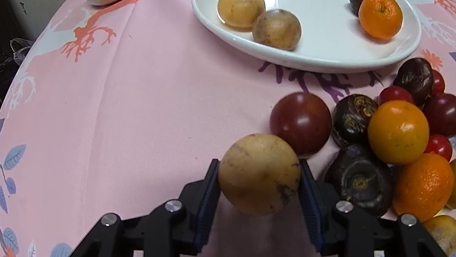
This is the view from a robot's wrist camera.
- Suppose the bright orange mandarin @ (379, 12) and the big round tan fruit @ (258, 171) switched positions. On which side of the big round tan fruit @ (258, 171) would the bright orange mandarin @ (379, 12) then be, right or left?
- left
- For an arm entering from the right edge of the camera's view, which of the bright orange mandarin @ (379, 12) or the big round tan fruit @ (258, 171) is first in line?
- the bright orange mandarin
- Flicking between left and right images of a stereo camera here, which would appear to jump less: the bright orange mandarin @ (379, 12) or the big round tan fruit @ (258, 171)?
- the bright orange mandarin
